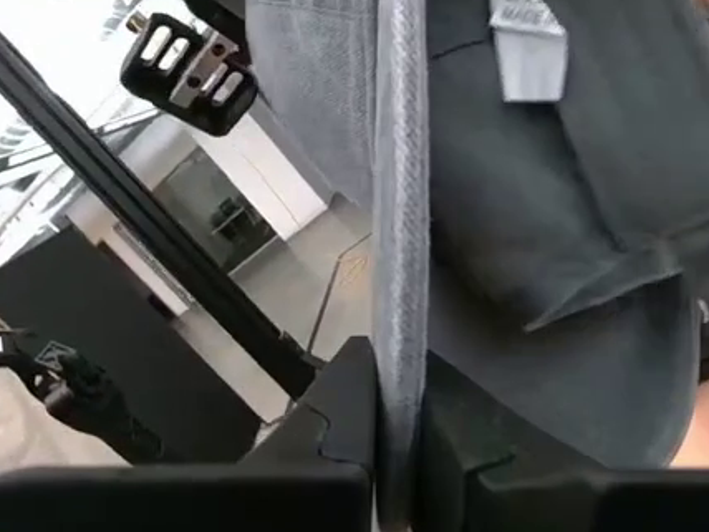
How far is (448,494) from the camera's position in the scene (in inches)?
2.64

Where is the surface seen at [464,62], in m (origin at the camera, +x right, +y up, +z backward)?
(0.023, 0.044, -0.115)

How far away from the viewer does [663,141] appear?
11.7cm

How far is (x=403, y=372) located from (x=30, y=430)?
2.494 meters

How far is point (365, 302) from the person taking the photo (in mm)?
3698

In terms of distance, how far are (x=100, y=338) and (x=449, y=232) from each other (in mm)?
2757

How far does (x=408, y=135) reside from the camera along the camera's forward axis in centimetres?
8.2

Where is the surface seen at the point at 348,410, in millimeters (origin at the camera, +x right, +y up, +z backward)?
(-1, -19, -72)

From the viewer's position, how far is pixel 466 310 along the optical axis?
13.1 cm

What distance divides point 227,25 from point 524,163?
0.152 m

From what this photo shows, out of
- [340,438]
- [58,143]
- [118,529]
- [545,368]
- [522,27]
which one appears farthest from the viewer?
[58,143]

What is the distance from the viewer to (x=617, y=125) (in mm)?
117

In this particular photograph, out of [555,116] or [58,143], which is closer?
[555,116]

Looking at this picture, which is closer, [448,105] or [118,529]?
[118,529]

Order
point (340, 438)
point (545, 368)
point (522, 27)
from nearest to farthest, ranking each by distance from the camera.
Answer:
point (340, 438)
point (522, 27)
point (545, 368)

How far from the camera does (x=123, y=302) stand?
281.2 centimetres

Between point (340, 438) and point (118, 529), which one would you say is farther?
point (340, 438)

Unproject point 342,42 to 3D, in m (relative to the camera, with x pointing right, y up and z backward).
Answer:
(-0.003, 0.043, -0.102)

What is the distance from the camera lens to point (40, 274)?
8.221ft

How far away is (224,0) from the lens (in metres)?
0.198

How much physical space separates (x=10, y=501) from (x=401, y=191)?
0.063 m

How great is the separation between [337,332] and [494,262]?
3519 mm

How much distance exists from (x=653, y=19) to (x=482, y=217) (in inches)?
2.06
